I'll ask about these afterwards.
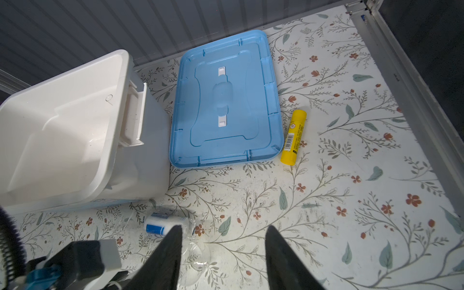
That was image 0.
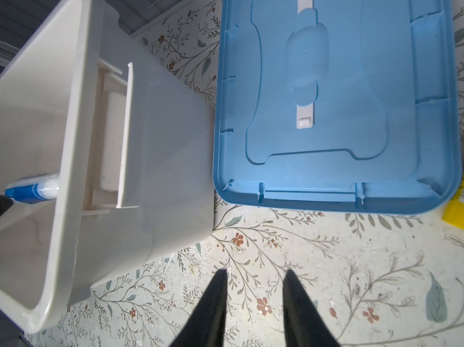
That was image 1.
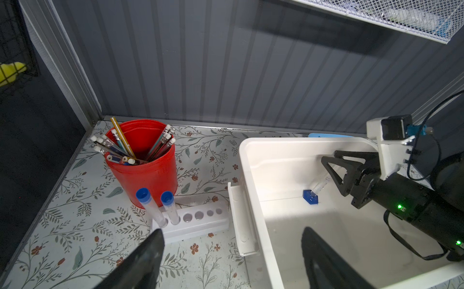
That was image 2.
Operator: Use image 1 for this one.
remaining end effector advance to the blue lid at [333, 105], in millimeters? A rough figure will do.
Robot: 155
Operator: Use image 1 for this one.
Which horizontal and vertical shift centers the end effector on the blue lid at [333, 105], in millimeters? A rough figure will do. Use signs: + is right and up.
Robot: +88, +51
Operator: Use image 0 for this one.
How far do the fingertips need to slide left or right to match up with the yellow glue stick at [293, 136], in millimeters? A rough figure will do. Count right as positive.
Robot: +128
